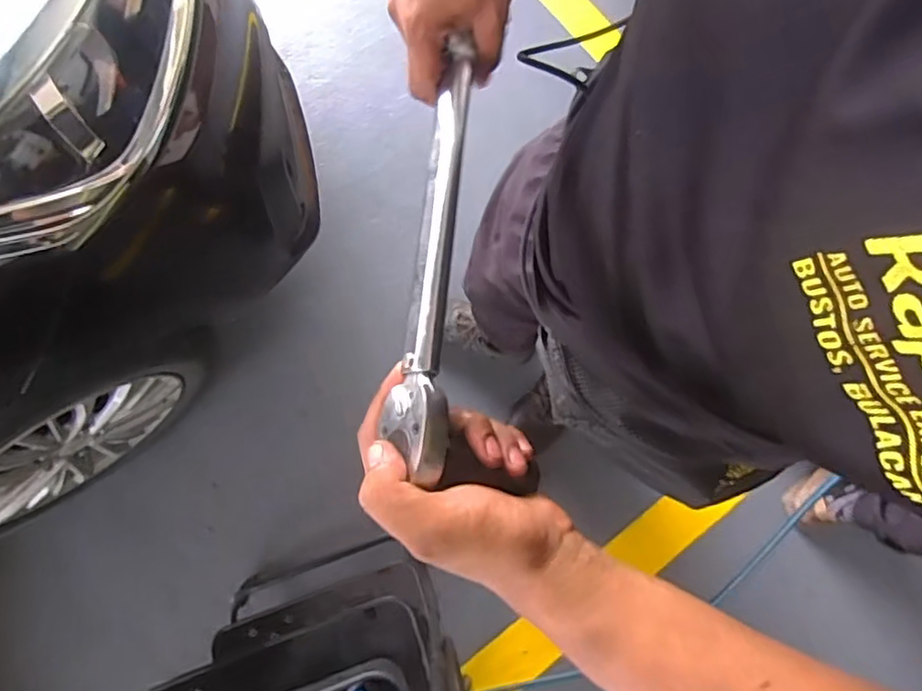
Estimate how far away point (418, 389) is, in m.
0.357
